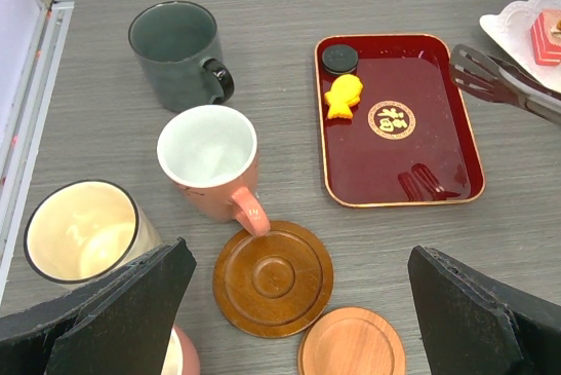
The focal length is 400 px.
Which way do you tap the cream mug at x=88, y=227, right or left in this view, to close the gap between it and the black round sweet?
right
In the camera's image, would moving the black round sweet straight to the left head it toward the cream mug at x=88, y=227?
yes
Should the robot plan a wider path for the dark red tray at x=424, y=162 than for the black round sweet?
yes
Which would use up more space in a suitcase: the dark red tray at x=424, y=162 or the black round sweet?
the dark red tray
